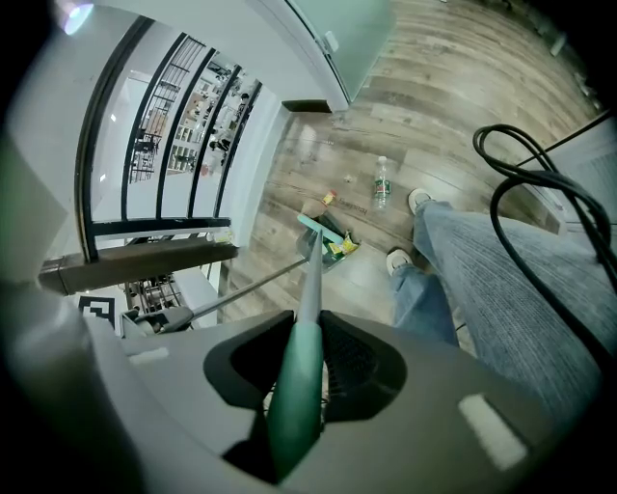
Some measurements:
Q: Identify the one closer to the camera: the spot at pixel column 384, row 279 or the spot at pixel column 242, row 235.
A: the spot at pixel column 384, row 279
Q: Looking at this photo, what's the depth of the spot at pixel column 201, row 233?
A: about 98.8 centimetres
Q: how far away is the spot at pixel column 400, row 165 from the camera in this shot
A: about 56.5 centimetres
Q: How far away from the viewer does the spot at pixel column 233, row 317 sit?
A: about 136.5 centimetres
